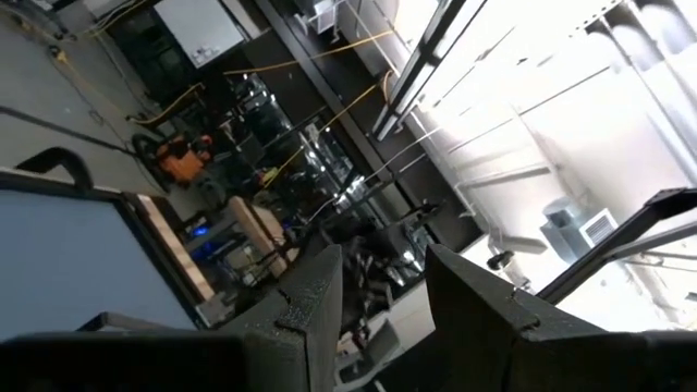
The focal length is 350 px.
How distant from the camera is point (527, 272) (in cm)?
411.5

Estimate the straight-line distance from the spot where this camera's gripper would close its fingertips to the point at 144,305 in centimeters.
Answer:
66.9

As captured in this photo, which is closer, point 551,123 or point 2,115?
point 2,115

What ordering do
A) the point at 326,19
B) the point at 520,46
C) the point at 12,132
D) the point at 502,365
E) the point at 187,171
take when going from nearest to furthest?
the point at 502,365, the point at 12,132, the point at 520,46, the point at 187,171, the point at 326,19

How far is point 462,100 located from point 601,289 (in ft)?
7.418

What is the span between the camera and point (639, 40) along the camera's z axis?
5.807 ft

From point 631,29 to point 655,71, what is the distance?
9.54 inches

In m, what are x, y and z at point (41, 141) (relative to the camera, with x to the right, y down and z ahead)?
(-1.954, -0.367, 2.199)

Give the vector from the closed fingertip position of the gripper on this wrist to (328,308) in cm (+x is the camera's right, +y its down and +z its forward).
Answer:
(-1.5, 0.5, -3.3)

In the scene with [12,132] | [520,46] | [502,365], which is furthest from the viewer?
[520,46]

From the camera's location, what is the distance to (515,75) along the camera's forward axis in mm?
2930

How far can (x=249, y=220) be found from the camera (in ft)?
7.019

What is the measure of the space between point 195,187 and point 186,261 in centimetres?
311.7

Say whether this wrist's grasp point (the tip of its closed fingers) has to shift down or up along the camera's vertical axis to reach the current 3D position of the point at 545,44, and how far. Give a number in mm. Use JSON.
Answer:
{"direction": "up", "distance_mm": 1129}

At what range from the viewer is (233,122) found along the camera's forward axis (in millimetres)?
3833

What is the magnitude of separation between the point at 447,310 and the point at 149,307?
0.697 meters

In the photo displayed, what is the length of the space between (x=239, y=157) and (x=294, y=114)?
858mm

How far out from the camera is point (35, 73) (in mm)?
2650

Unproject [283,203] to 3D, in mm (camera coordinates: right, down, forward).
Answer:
(-744, 42, 3856)

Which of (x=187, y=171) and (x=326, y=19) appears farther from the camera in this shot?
(x=326, y=19)

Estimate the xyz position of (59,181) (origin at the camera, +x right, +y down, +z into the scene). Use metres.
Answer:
(-0.509, -0.031, 0.607)

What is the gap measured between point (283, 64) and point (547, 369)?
4.521 meters

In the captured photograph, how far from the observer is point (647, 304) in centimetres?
315.3

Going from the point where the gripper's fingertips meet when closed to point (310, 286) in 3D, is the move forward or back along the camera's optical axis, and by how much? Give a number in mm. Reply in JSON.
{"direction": "back", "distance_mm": 34}

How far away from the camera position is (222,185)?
3.716 meters

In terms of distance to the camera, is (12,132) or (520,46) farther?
(520,46)

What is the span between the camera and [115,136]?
3.210 metres
